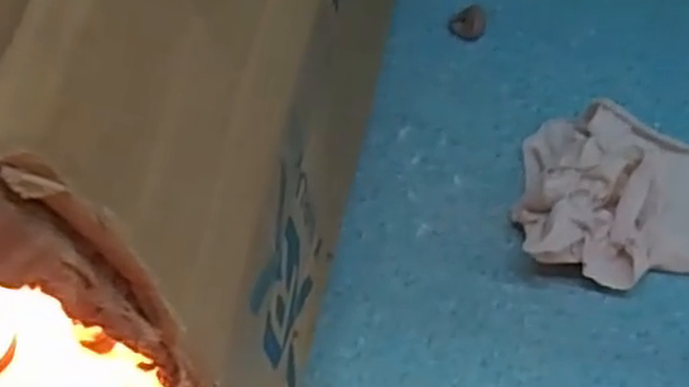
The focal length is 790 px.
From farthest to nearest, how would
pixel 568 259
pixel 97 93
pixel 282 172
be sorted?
pixel 568 259 → pixel 282 172 → pixel 97 93

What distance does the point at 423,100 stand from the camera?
15.94 inches

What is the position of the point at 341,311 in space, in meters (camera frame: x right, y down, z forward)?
(-0.001, 0.051, 0.346)

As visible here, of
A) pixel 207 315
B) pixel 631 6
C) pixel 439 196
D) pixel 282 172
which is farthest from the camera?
pixel 631 6

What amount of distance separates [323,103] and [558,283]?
129mm

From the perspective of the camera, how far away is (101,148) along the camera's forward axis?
140mm

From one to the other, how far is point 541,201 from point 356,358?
104 mm

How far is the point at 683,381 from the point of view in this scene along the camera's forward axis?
0.305m

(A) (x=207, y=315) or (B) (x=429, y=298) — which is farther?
(B) (x=429, y=298)

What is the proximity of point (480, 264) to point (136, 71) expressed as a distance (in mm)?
225

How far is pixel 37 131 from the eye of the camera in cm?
12.5

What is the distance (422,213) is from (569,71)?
11.5cm

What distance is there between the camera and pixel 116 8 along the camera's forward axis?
0.148 m

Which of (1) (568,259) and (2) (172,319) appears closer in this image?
(2) (172,319)

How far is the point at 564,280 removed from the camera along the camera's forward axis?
0.339 metres

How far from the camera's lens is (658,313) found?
323 mm

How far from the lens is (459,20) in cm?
42.8

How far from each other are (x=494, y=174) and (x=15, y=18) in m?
0.278

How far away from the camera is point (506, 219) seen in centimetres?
36.0

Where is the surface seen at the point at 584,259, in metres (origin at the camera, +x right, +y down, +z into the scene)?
(0.101, 0.028, 0.324)

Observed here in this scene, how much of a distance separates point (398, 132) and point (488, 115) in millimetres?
47

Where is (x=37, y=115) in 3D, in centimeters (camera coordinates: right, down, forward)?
(-4.6, -1.2, 12.6)

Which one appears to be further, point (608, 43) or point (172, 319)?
point (608, 43)
